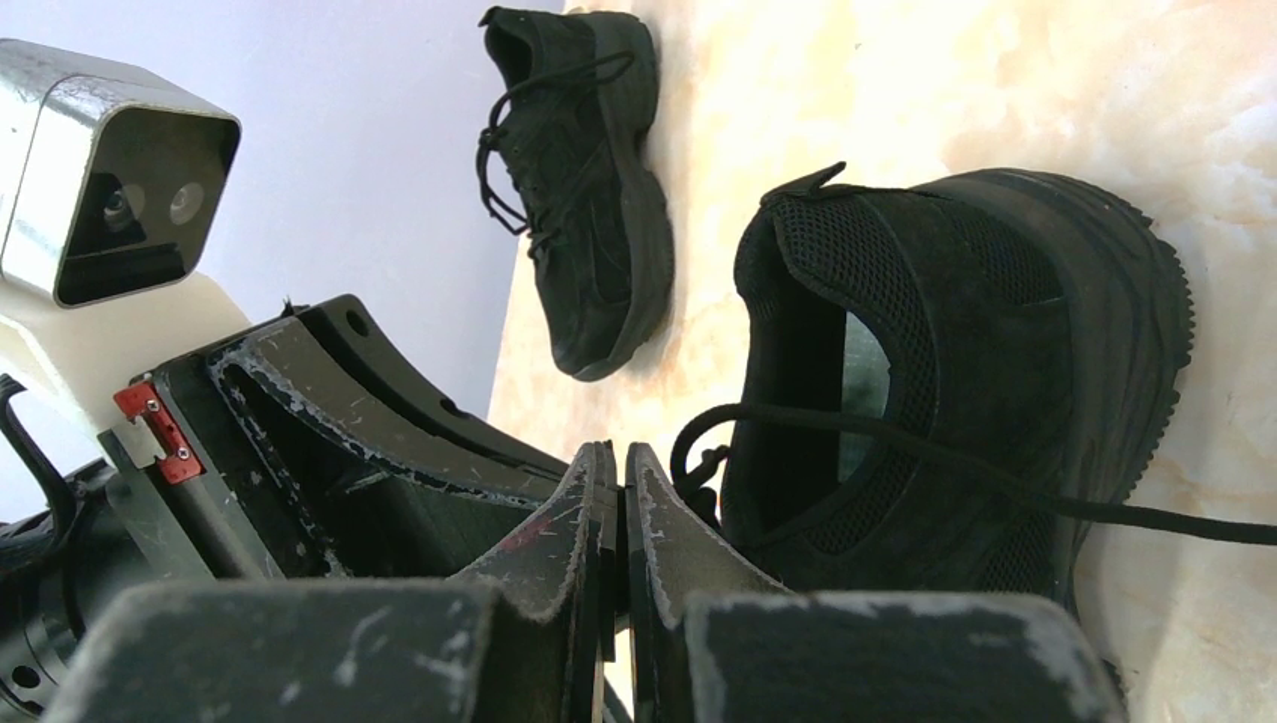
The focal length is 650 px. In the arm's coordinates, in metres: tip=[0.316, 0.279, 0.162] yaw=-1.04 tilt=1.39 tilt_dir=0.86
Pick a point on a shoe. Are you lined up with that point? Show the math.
Shoe: pixel (574, 61)
Going straight down, the gripper lands at: (1009, 499)
Offset right in the image: about -0.191 m
Offset up in the image: about 0.307 m
Image right, in the arm's axes = (cos(yaw), sin(yaw)) = (cos(-1.04), sin(-1.04)) = (0.506, -0.862)
Image up, in the arm's axes = (-sin(yaw), cos(yaw)) = (0.862, 0.506)
Move = offset right * image right + offset up * image up = -0.191 * (0.506, -0.862) + 0.307 * (0.862, 0.506) = (0.168, 0.320) m
New position = tip + move = (0.316, 0.279) + (0.168, 0.320) = (0.484, 0.599) m
Length of the move = sqrt(0.168^2 + 0.320^2) = 0.361 m
Lined up (within 0.02 m)? 0.361 >= 0.02, so no
